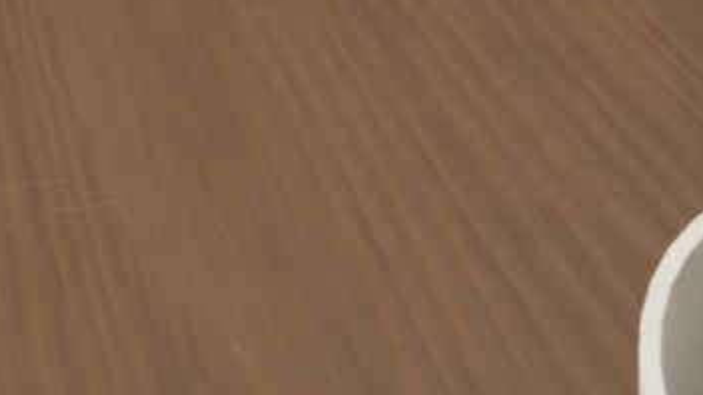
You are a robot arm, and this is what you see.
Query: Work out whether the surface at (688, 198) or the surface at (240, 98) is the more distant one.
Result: surface at (240, 98)
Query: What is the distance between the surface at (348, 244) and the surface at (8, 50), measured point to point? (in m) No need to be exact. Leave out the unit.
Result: 0.15
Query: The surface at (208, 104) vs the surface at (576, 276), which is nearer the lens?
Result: surface at (576, 276)
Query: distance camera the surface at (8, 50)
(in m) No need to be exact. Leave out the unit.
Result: 0.34
